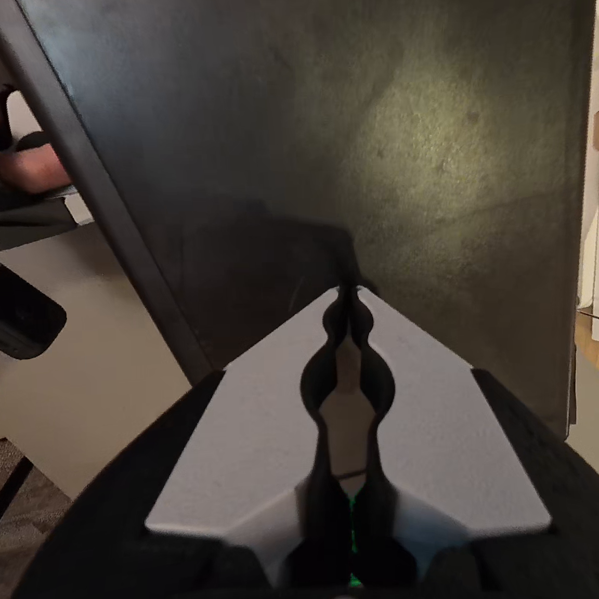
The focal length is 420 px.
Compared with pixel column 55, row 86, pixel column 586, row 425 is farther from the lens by thirty-five centimetres.
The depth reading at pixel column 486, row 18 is twelve centimetres.
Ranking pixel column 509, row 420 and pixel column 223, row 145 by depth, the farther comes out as pixel column 223, row 145.
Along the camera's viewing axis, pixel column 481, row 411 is eight centimetres out.
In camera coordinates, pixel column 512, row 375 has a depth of seventeen centimetres.
